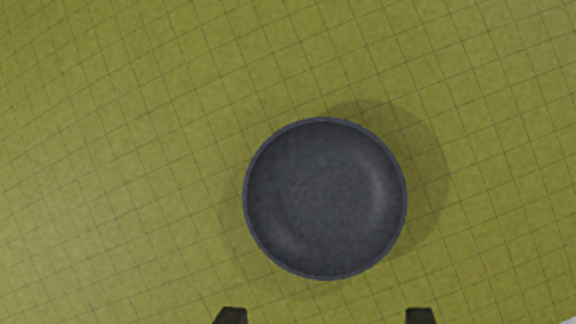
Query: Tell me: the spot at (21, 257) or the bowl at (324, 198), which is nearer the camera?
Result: bowl at (324, 198)
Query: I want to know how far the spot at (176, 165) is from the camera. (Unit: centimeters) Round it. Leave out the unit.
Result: 35
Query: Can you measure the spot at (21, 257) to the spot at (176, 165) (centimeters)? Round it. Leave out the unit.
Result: 18
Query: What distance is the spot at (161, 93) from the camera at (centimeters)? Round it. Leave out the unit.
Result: 35
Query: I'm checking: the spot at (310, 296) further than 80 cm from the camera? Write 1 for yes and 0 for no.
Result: 0
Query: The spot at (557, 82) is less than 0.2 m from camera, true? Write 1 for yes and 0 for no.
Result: 0
